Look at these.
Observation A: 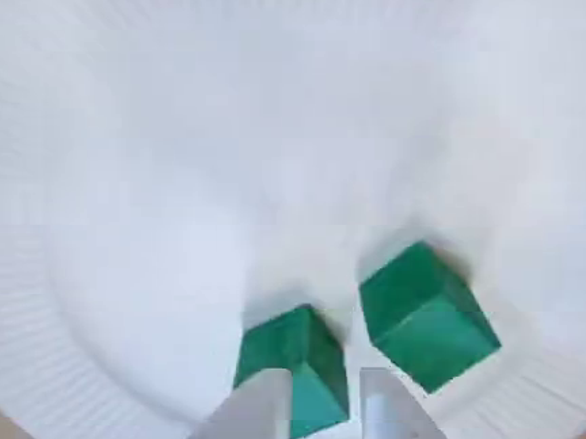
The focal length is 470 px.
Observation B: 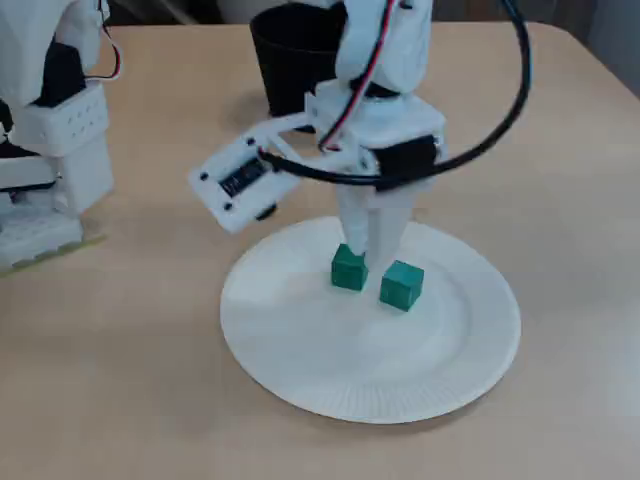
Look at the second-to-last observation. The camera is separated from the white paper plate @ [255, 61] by 10.4 cm.
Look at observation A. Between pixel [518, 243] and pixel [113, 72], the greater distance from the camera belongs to pixel [518, 243].
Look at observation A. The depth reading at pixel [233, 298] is 13.1 cm.
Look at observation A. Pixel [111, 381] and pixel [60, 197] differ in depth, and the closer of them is pixel [60, 197].
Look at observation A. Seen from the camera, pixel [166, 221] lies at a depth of 12.0 cm.
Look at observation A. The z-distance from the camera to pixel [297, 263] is 12.7 cm.
